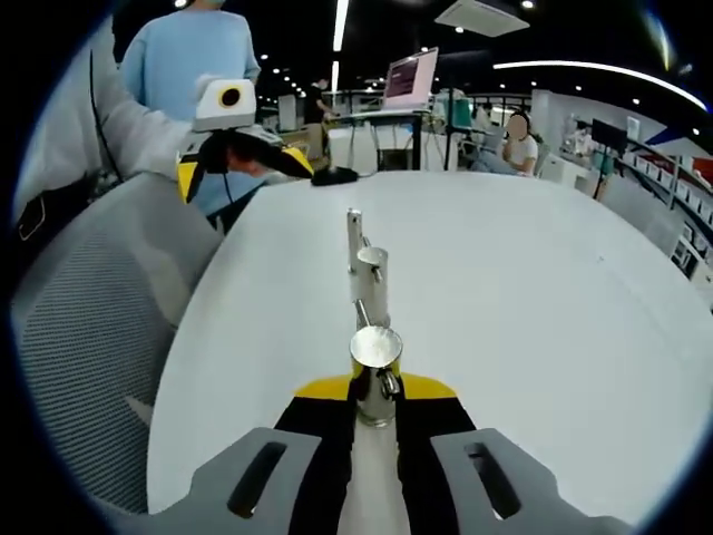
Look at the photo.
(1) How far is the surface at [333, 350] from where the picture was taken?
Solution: 16.3 centimetres
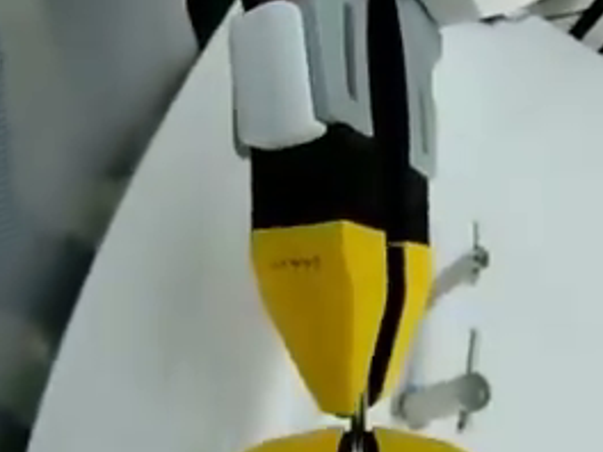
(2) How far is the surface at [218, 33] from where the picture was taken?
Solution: 34.6 centimetres
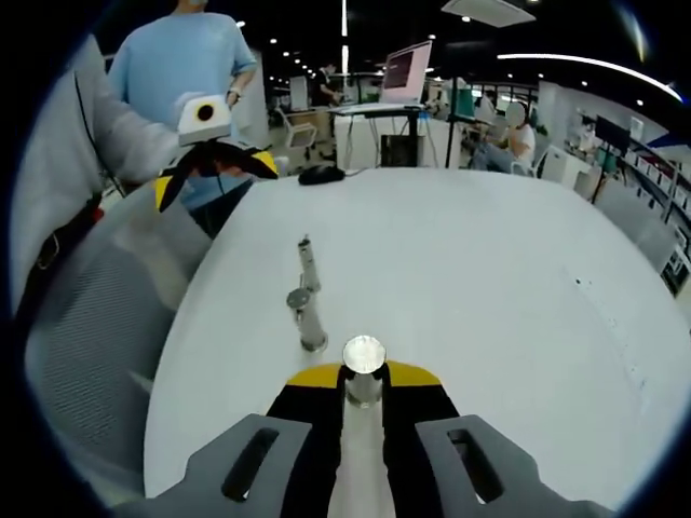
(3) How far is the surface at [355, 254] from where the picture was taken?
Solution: 30.2 centimetres
